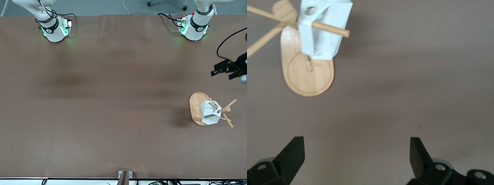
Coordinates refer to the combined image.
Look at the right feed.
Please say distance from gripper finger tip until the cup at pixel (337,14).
0.208 m.

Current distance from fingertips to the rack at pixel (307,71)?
0.388 m.

